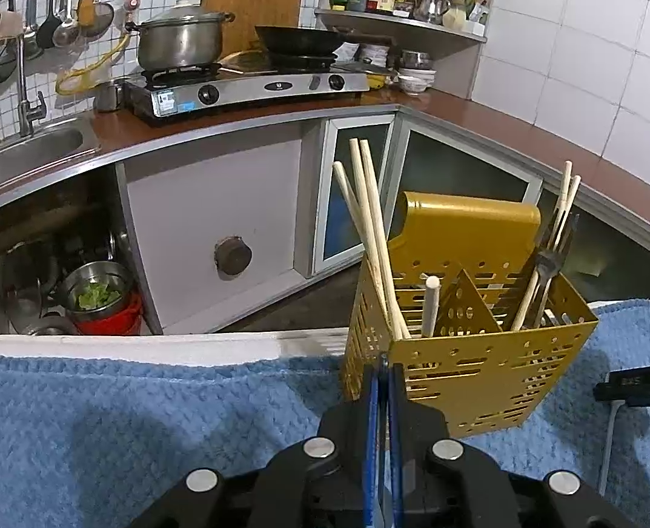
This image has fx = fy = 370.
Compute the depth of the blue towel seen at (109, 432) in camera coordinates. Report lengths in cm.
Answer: 23.5 centimetres
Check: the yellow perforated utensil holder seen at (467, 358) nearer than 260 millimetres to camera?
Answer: yes
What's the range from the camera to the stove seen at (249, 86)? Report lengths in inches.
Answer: 34.7 inches
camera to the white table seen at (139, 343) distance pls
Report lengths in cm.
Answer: 31.8 centimetres
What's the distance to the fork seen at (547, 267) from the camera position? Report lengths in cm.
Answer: 24.0 centimetres
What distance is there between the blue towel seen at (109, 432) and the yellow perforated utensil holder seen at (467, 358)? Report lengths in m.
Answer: 0.264 metres
